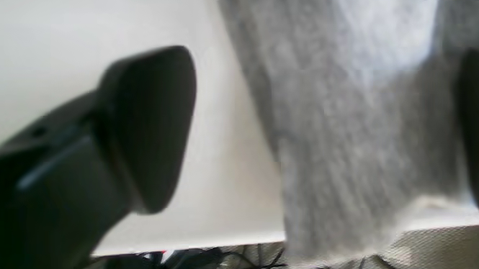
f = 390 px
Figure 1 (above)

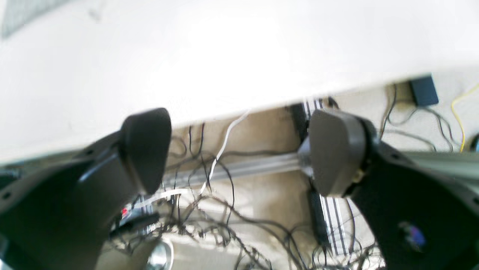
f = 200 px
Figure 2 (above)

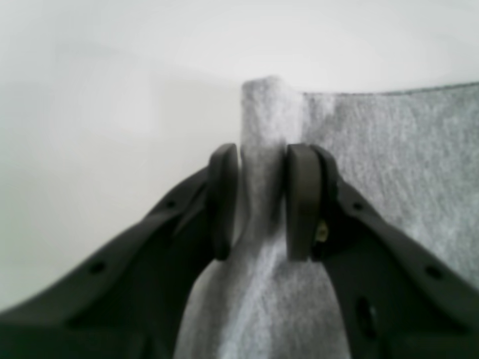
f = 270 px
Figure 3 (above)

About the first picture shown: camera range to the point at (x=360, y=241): 107 mm.
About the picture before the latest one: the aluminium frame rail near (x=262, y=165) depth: 835 mm.
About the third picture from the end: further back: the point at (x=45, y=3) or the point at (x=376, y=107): The point at (x=45, y=3).
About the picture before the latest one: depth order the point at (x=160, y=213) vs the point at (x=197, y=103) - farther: The point at (x=160, y=213).
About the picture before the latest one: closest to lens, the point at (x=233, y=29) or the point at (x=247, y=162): The point at (x=233, y=29).
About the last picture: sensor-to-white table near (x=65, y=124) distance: 169 mm.
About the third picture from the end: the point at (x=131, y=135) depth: 85 mm.
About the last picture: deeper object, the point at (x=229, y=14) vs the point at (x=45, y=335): The point at (x=229, y=14).
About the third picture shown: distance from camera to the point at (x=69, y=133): 168 mm.
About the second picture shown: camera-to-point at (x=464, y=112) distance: 817 mm.
